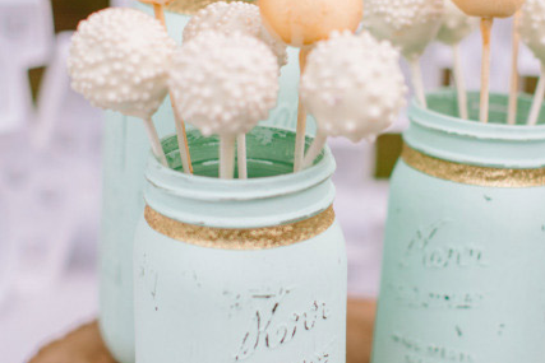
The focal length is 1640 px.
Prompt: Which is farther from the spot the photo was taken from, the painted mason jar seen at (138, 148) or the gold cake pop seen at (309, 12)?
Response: The painted mason jar

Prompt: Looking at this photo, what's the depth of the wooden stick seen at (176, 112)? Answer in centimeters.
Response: 60.7 centimeters

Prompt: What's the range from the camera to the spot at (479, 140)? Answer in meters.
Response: 0.669 meters

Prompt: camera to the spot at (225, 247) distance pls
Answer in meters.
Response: 0.598 meters

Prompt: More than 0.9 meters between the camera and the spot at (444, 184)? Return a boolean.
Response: False

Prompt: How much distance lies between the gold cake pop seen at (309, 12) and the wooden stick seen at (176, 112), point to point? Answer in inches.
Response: 2.6 inches

